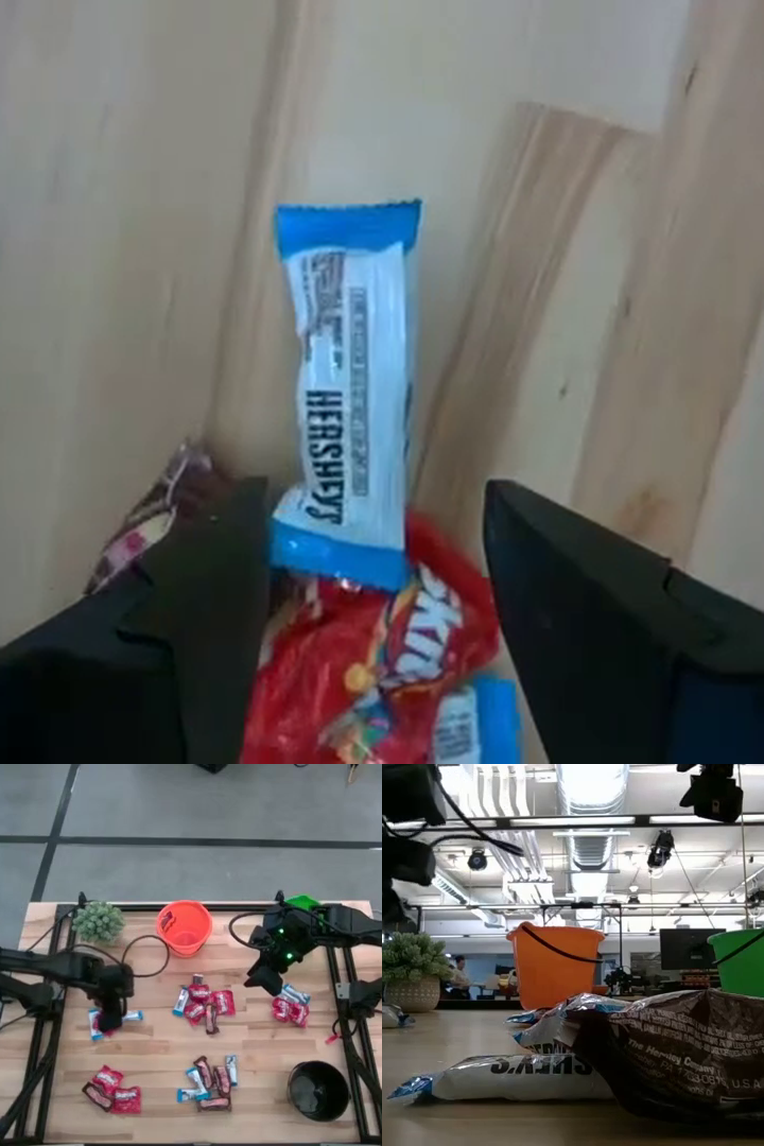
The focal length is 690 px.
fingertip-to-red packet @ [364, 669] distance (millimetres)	66
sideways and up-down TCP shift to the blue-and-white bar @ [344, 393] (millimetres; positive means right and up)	-4, 1
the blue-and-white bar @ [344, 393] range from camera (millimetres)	156
